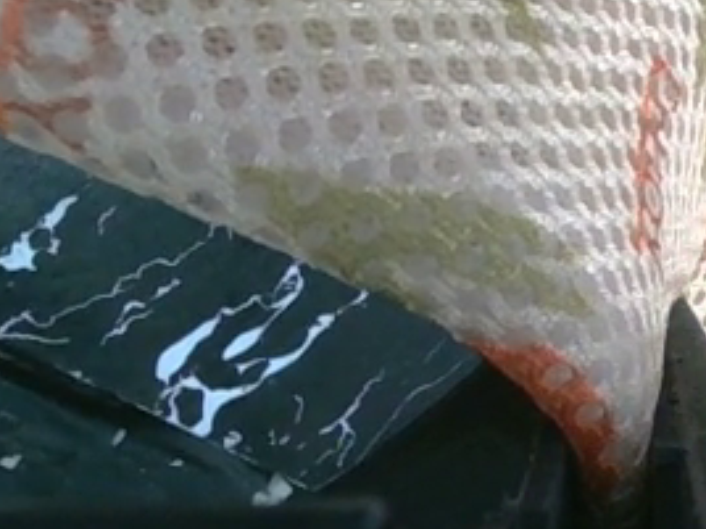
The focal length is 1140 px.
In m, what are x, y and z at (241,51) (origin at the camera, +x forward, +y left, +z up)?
(0.093, 0.008, 0.017)

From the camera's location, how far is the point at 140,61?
9.2cm

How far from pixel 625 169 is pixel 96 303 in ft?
0.870

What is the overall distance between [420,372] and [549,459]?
0.337 metres

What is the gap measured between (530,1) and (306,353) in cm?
30.3

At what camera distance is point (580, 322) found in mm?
97

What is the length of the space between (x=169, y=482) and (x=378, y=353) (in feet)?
0.261

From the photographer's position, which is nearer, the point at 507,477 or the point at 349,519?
the point at 349,519

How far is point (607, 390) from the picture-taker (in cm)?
9.8

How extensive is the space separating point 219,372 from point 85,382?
4.1cm

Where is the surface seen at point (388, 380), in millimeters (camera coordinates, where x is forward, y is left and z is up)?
(422, -15, -41)

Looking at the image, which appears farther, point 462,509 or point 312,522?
point 462,509

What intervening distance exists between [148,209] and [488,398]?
0.242 metres

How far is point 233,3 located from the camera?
0.093 m

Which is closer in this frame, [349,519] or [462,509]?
[349,519]

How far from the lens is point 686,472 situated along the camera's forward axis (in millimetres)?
84

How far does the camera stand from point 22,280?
0.335 metres

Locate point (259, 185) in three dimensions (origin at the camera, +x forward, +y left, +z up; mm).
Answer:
(94, 7, 6)

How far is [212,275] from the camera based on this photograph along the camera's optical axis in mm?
359

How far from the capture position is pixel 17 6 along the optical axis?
0.298 ft

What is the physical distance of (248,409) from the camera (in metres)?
0.402
